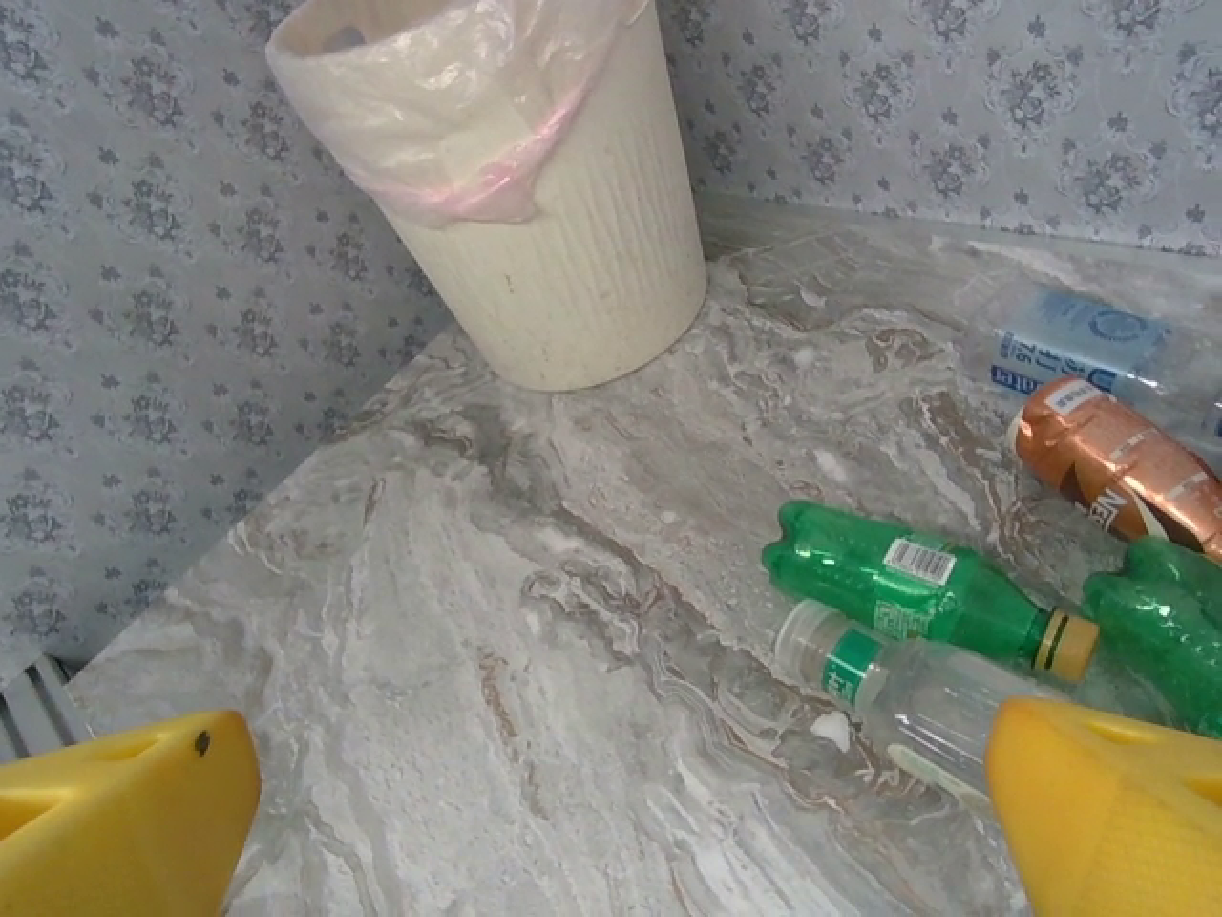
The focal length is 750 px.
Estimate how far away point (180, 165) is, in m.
0.59
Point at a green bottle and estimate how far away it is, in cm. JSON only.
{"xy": [917, 583], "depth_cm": 36.4}
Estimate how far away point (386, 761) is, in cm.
46.1
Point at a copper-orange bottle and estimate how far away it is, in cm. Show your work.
Pixel: (1117, 461)
Endpoints: (1098, 518), (1159, 430)
Size in the image = √((1159 - 1098)² + (518 - 430)²) = 107 px
Actual size ≈ 5.3 cm
Distance = focal length · actual size / size in the image = 750 · 5.3 / 107 = 37.1 cm
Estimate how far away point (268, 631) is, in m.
0.56
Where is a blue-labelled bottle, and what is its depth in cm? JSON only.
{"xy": [1079, 344], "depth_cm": 43.1}
